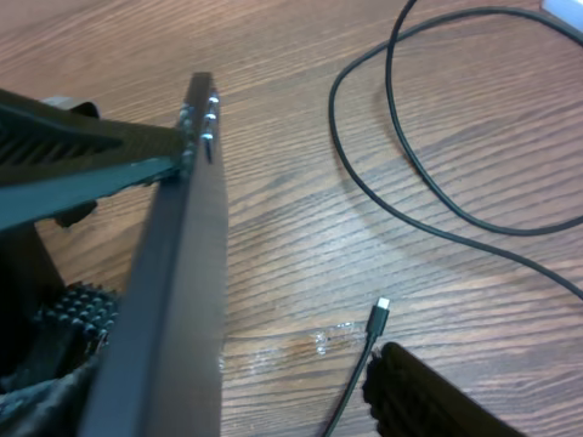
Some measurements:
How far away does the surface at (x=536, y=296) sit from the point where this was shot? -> ~292 millimeters.
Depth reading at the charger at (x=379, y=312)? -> ~297 millimeters.
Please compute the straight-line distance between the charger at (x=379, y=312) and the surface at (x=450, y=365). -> ~59 millimeters.
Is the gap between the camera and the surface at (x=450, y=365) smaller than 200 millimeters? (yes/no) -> No.
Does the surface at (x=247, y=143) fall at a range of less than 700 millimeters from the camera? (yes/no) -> Yes.
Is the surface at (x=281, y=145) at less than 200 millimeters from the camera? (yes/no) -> No.
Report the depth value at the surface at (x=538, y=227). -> ~304 millimeters.
